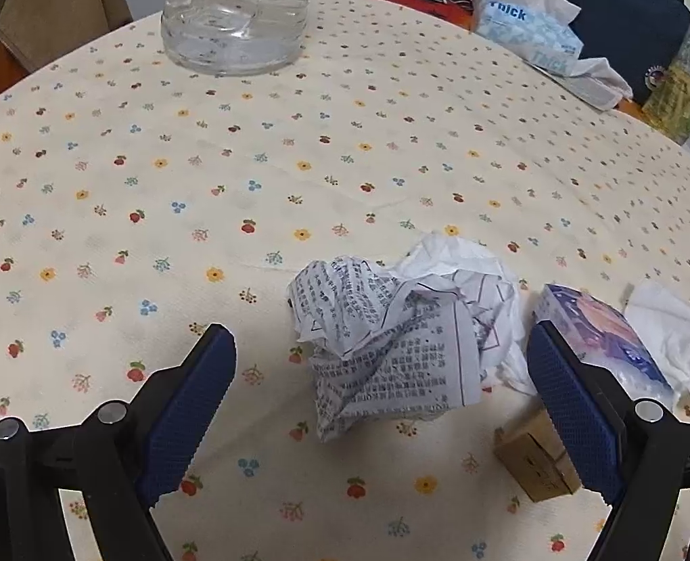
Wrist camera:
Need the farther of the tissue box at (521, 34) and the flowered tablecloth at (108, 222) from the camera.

tissue box

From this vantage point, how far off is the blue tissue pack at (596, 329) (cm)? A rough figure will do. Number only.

15

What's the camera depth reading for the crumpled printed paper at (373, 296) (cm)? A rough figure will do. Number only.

12

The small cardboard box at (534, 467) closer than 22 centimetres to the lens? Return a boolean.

true

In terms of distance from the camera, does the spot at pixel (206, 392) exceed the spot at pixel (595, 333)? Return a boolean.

false

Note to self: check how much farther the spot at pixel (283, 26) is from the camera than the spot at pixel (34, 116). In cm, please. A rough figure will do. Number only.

6

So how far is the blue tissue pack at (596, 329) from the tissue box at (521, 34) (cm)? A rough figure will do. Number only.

42

